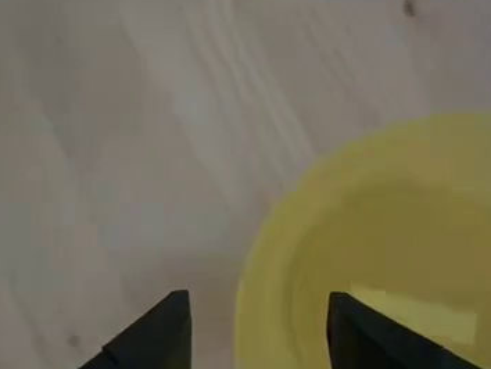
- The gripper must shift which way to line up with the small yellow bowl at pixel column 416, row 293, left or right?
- My answer: right.
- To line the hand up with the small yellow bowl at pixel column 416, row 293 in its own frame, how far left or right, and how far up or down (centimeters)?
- It's 6.3 centimetres right and 2.2 centimetres down in the gripper's frame.
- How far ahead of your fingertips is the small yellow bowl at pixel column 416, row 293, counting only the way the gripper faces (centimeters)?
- That'd be 4.9 centimetres.
